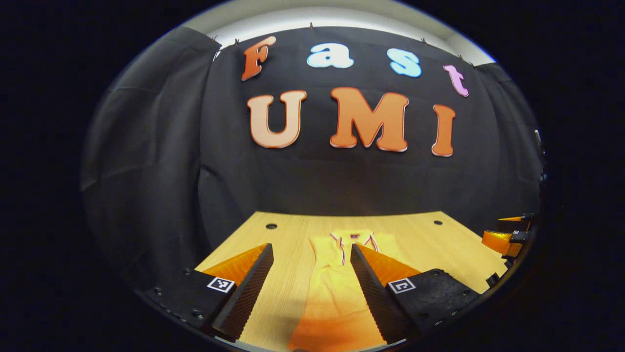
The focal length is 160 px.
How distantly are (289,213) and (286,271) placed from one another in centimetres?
46.0

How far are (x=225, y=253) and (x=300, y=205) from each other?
0.476m

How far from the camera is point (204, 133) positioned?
64.4 centimetres

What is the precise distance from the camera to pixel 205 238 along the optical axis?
66.7 centimetres

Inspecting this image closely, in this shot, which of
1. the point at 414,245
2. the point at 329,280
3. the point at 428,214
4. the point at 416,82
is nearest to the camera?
the point at 329,280

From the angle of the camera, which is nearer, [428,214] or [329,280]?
[329,280]

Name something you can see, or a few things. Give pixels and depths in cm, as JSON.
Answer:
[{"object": "table", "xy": [288, 244], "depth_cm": 54.6}]

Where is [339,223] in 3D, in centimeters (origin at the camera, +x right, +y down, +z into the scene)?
(13.0, 23.9, 72.1)

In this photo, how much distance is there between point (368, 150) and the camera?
69.9 centimetres

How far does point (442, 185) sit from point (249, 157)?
1.109m

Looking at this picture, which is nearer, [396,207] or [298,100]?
[298,100]

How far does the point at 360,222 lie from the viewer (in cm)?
72.0

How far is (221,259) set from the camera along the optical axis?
0.401 m

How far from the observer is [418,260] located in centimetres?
38.1

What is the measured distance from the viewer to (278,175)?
78.1 cm

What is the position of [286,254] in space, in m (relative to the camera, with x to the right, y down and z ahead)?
(-0.090, 0.295, 0.485)

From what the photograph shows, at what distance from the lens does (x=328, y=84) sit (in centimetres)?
62.5

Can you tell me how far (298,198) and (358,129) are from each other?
0.492 metres
